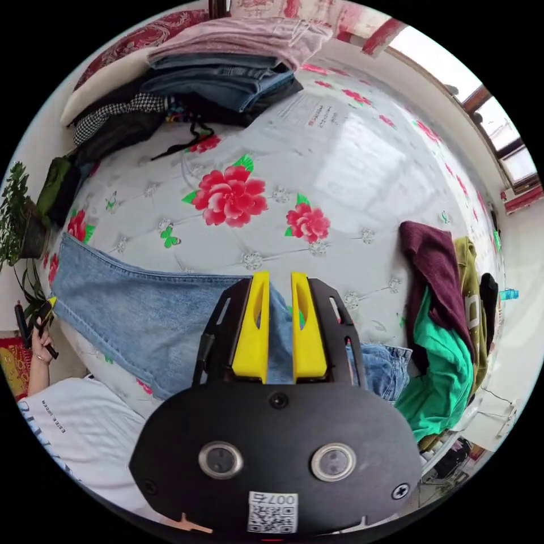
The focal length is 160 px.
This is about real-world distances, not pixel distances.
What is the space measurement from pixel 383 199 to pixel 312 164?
254 mm

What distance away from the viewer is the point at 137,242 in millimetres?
341

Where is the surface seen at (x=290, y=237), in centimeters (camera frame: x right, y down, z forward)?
(4.0, -9.7, 37.0)

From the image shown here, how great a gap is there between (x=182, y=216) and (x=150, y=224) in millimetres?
106

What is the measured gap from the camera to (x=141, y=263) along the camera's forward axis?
337 mm

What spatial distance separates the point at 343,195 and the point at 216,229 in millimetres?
357

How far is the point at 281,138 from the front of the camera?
1.291ft

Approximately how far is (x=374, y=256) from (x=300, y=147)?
0.40 metres

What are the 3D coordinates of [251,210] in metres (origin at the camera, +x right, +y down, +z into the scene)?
(-0.053, -0.167, 0.370)

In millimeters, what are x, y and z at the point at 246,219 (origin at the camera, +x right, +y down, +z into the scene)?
(-66, -144, 367)

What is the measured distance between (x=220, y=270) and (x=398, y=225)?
0.54m

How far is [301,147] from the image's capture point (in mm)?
395

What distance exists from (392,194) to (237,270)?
563 millimetres

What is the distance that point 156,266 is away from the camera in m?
0.34

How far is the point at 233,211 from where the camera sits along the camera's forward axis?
1.202ft

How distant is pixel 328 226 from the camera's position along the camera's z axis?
37.9 centimetres

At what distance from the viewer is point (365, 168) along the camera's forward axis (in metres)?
0.41

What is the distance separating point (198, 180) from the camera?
366 mm
